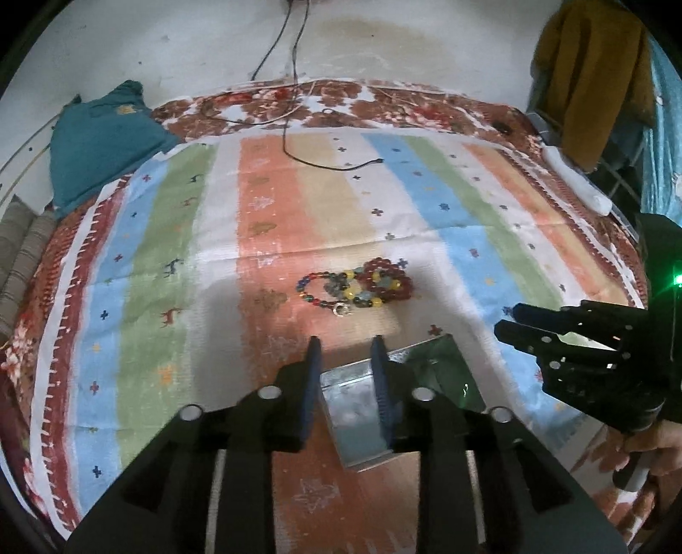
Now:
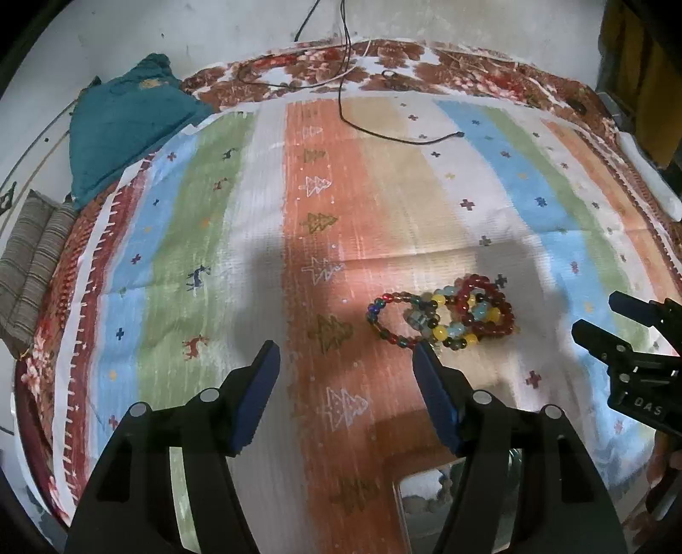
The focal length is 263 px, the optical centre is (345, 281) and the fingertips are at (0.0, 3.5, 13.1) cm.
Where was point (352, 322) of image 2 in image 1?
[286, 292]
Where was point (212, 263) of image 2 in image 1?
[184, 256]
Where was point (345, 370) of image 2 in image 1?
[282, 323]
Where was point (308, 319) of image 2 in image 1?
[255, 291]
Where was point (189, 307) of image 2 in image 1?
[165, 289]
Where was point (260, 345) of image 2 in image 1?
[220, 311]
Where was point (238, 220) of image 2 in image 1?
[204, 227]
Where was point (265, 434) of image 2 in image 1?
[223, 373]
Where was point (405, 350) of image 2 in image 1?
[325, 309]
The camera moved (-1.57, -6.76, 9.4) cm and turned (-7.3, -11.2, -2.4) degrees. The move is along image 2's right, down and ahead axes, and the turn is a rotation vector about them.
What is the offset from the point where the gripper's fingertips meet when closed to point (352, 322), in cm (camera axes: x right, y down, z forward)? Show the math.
Same point in image 1: (286, 292)
Lens distortion: small
Corrected for the turn = (286, 292) rotated by (7.3, 11.2, 2.4) degrees = (339, 257)
Parallax in y = 257 − 322 = -65 px
Pixels from centre = 257 − 281 = -24 px
Depth = (focal length × move down − pixels from centre × move ahead) ÷ parallax = (263 × (-6.76) − (-24) × 9.4) ÷ (-65) = (-1777.88 − (-225.6)) ÷ (-65) = -1552.28 ÷ (-65) = 23.9 cm
Right of the camera = (x − centre x) × depth ÷ focal length = (352 − 345) × 23.9 ÷ 263 = 0.6 cm
Down from the camera = (y − centre y) × depth ÷ focal length = (322 − 281) × 23.9 ÷ 263 = 3.7 cm
From the fingertips = (right, down, depth) − fingertips = (0.6, 3.7, 23.9) − (0.0, 3.5, 13.1) = (0.6, 0.2, 10.8) cm
Between the fingers? no
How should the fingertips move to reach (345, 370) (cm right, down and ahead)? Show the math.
Same point in image 1: (282, 323)
Lens distortion: small
Corrected for the turn = (282, 323) rotated by (7.3, 11.2, 2.4) degrees = (334, 287)
Parallax in y = 287 − 370 = -83 px
Pixels from centre = 287 − 281 = 6 px
Depth = (focal length × move down − pixels from centre × move ahead) ÷ parallax = (263 × (-6.76) − 6 × 9.4) ÷ (-83) = (-1777.88 − 56.4) ÷ (-83) = -1834.28 ÷ (-83) = 22.1 cm
Right of the camera ≈ 0.0 cm
Down from the camera ≈ 7.9 cm
From the fingertips = (right, down, depth) − fingertips = (0.0, 7.9, 22.1) − (0.0, 3.5, 13.1) = (0.0, 4.4, 9.0) cm
Between the fingers? no
